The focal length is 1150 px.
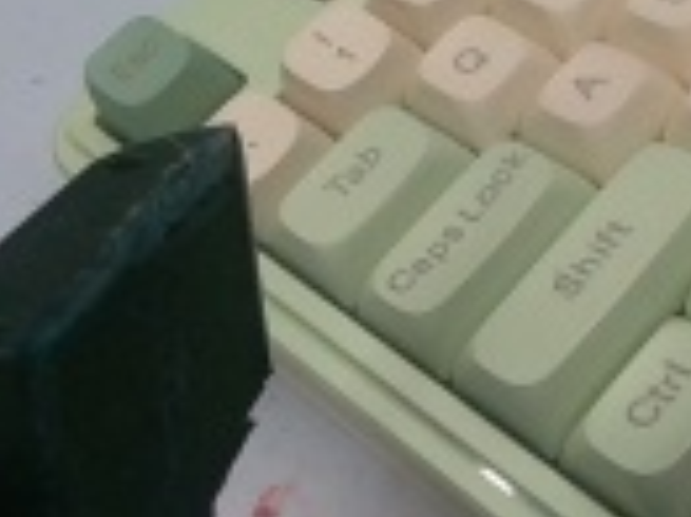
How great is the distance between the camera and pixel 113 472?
8.5 cm

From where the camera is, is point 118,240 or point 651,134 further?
point 651,134

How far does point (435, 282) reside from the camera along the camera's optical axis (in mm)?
144

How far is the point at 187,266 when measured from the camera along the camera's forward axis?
0.322ft

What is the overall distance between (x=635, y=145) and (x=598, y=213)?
1.4 centimetres

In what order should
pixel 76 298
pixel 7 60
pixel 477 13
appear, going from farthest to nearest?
pixel 7 60, pixel 477 13, pixel 76 298

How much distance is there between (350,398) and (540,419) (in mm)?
29

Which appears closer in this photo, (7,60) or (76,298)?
(76,298)

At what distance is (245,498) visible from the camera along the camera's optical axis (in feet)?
0.59

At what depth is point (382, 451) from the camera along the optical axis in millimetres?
156

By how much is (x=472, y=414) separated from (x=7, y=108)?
0.542ft

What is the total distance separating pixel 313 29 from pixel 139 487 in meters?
0.10

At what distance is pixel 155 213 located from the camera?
3.76 inches

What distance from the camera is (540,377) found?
0.426 feet

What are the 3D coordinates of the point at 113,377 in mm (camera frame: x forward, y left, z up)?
(86, 16, -8)

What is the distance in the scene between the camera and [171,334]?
0.312 ft

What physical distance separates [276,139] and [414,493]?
53mm

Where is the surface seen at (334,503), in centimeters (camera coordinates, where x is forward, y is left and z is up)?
(17.1, 0.1, -3.6)

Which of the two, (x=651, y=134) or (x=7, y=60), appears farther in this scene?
(x=7, y=60)

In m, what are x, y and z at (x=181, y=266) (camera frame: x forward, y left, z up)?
(0.097, 0.012, -0.001)

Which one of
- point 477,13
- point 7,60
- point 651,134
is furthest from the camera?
point 7,60

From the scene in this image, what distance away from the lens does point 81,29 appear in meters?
0.27

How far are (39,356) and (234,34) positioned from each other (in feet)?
0.41
